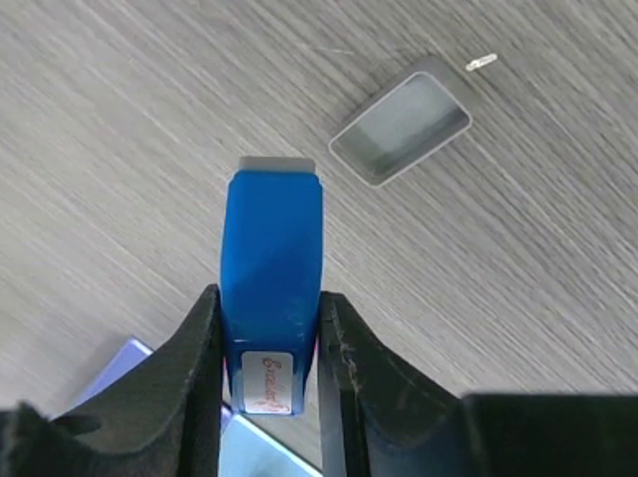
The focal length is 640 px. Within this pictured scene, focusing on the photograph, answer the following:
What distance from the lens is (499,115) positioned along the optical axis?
18.1cm

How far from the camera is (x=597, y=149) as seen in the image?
0.583 ft

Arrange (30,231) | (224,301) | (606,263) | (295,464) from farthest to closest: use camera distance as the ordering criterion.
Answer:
(295,464), (30,231), (606,263), (224,301)

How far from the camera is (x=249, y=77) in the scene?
0.20m

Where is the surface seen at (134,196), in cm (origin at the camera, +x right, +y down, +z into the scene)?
(-7.8, -1.8, 26.8)

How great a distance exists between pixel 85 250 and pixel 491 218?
0.654ft

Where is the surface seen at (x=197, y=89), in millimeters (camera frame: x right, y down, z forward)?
(-41, -50, 214)

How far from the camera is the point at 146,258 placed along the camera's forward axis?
0.30 m

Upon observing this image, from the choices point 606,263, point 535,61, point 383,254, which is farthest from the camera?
point 383,254

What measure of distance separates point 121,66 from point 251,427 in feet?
0.76

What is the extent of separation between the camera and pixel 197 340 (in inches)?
4.23

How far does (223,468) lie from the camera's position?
1.164 feet

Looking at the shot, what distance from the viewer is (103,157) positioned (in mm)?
256

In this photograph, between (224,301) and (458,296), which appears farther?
(458,296)

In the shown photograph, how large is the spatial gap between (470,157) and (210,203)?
0.11 m

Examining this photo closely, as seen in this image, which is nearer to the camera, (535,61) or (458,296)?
(535,61)

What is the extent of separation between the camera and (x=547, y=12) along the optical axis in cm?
15.7

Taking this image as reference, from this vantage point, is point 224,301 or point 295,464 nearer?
point 224,301

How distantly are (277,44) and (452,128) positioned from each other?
58mm

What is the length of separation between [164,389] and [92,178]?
20.3 cm

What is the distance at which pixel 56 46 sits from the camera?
0.731 ft

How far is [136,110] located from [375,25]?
10.0cm

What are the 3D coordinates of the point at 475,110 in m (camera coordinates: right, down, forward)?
(0.044, -0.036, 0.183)
